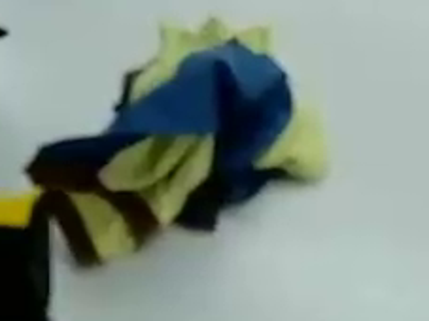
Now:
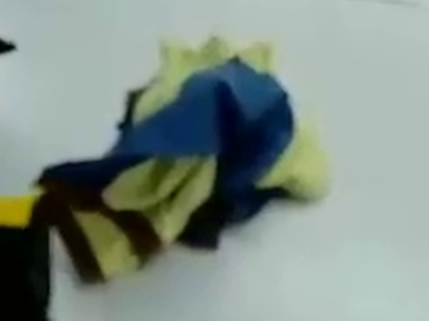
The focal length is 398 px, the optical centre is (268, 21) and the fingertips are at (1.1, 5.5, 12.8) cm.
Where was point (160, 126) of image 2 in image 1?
[157, 104]
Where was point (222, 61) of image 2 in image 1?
[220, 42]
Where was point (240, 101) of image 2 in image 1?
[239, 79]
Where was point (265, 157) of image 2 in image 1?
[263, 136]
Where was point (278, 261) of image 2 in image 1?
[277, 244]
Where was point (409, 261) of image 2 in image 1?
[409, 246]
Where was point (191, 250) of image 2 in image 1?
[189, 231]
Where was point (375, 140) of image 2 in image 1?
[374, 123]
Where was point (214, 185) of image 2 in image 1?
[212, 165]
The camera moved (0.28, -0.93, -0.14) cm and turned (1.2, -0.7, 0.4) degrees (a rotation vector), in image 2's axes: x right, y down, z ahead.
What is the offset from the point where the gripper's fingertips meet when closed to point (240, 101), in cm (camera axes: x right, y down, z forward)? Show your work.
Same point in image 1: (239, 79)
Lens distortion: small
With the camera's turn undone = (239, 79) rotated by (-1.2, 0.7, -0.4) degrees = (244, 88)
Disparity in y = 88 - 101 = -13 px
Pixels from centre = 88 - 21 = 67 px
Depth = (focal length × move down - pixels from centre × move ahead) / disparity = (398 × (-0.93) - 67 × (-0.14)) / (-13) = (-370.14 - (-9.38)) / (-13) = -360.76 / (-13) = 27.8 cm
Right of the camera = (x - centre x) × depth / focal length = (240 - 268) × 27.8 / 398 = -2.0 cm
Down from the camera = (y - centre y) × depth / focal length = (101 - 21) × 27.8 / 398 = 5.6 cm
From the fingertips = (right, down, depth) - fingertips = (-2.0, 5.6, 27.8) - (1.1, 5.5, 12.8) = (-3.1, 0.1, 15.0) cm
Would the fingertips close on that exact spot? no
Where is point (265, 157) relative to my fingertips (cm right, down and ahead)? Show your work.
Same point in image 1: (263, 136)
Lens distortion: too large to triangulate
Depth ≈ 27.7 cm
Right of the camera ≈ -0.2 cm
Down from the camera ≈ 9.9 cm
From the fingertips = (right, down, depth) - fingertips = (-0.2, 9.9, 27.7) - (1.1, 5.5, 12.8) = (-1.3, 4.4, 14.9) cm
Would the fingertips close on that exact spot? no
